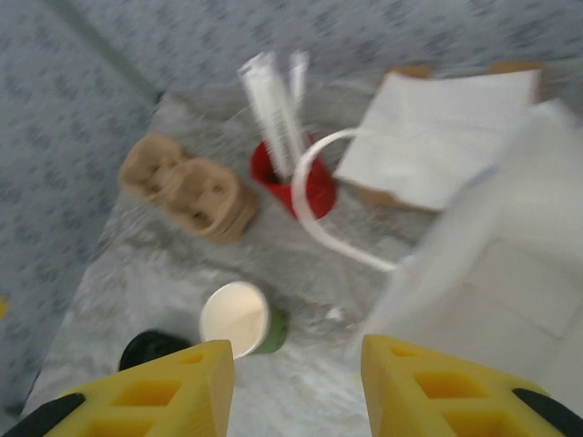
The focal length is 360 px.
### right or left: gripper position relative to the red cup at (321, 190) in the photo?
left

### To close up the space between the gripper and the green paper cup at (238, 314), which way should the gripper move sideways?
left

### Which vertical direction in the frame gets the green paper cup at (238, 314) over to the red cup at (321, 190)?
up

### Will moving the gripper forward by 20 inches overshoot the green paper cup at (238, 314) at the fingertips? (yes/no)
yes

